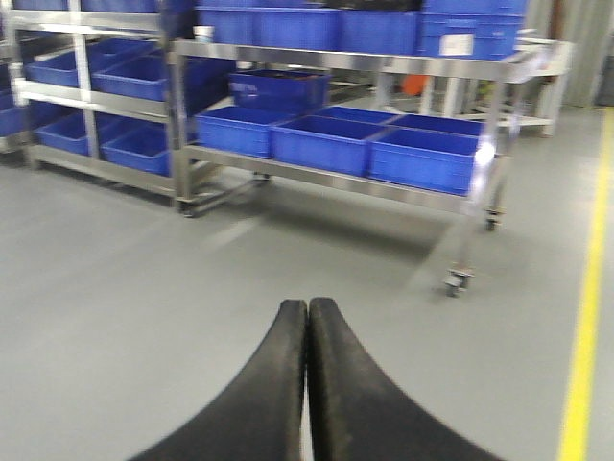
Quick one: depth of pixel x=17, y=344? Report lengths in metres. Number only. 1.561
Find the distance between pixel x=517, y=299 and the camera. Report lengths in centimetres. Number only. 187.4
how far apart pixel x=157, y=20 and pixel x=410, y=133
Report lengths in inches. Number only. 49.8
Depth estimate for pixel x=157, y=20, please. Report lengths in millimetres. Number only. 2188
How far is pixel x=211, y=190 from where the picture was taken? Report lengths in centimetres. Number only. 286.8
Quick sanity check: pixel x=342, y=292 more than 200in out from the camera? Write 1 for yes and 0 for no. 0
